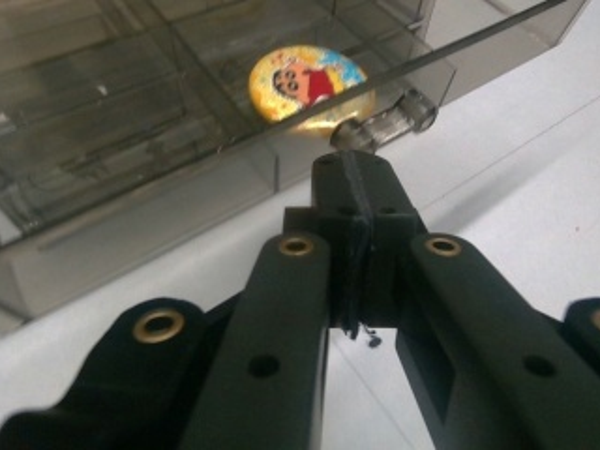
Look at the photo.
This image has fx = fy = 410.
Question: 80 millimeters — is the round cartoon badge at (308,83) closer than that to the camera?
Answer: nope

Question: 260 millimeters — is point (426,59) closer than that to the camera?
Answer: yep

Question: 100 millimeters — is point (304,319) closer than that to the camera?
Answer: yep

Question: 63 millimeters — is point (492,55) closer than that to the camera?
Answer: nope

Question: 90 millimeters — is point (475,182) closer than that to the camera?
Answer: nope

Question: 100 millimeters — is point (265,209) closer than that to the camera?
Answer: nope

